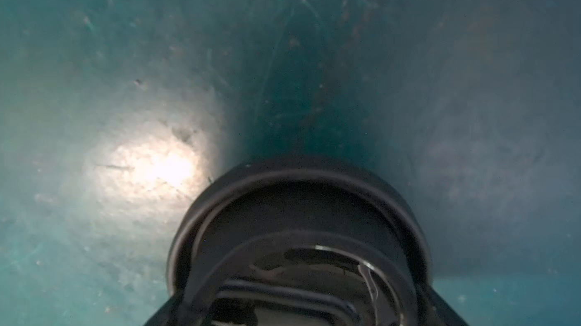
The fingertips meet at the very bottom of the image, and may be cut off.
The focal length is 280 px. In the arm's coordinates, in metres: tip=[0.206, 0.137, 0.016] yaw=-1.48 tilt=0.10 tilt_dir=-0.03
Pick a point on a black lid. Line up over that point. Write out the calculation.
Black lid: at (296, 214)
Going straight down, the gripper lands at: (295, 315)
Gap right in the image ≈ 0.001 m
Gap up in the image ≈ 0.041 m
Image right, in the arm's axes = (cos(yaw), sin(yaw)) = (cos(-1.48), sin(-1.48)) = (0.091, -0.996)
Image up, in the arm's axes = (-sin(yaw), cos(yaw)) = (0.996, 0.091)
Move = gap right × image right + gap up × image up = 0.001 × (0.091, -0.996) + 0.041 × (0.996, 0.091) = (0.041, 0.003) m
Target = tip + move = (0.206, 0.137) + (0.041, 0.003) = (0.247, 0.140) m
Distance to move = √(0.041² + 0.003²) = 0.041 m
Lined up to begin with (within 0.02 m)? 0.041 ≥ 0.02, so no
